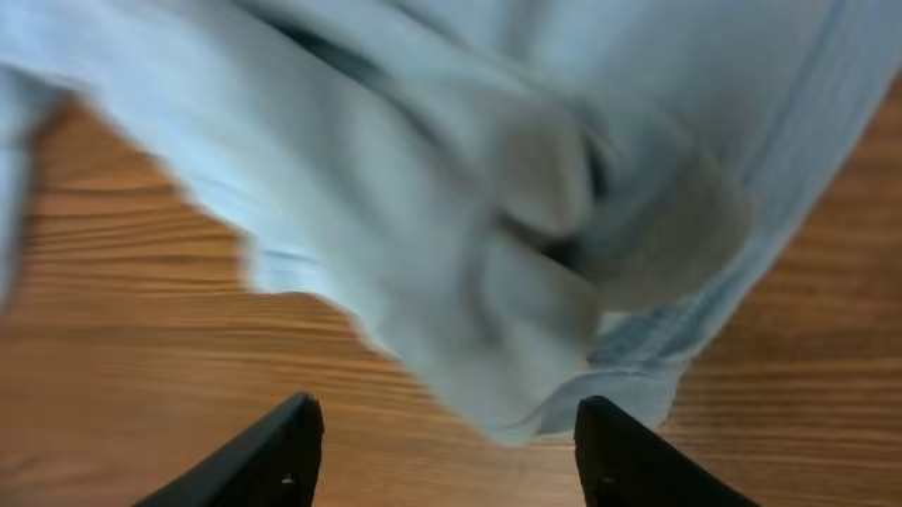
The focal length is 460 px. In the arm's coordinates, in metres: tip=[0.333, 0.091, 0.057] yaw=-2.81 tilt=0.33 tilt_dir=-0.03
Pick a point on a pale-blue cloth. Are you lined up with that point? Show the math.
Pale-blue cloth: at (522, 171)
Going straight down, the gripper lands at: (496, 318)
Offset right in the picture ~ 0.005 m
Offset up in the picture ~ 0.044 m
Picture right, in the arm's axes = (cos(yaw), sin(yaw)) = (cos(-2.81), sin(-2.81)) = (-0.946, -0.326)
Picture up, in the arm's axes = (-sin(yaw), cos(yaw)) = (0.326, -0.946)
Move = offset right * picture right + offset up * picture up = 0.005 * (-0.946, -0.326) + 0.044 * (0.326, -0.946) = (0.010, -0.043) m
Target = tip + move = (0.333, 0.091) + (0.010, -0.043) = (0.343, 0.048) m
Length of the move = sqrt(0.010**2 + (-0.043)**2) = 0.044 m
Lined up (within 0.02 m)? 0.044 >= 0.02, so no
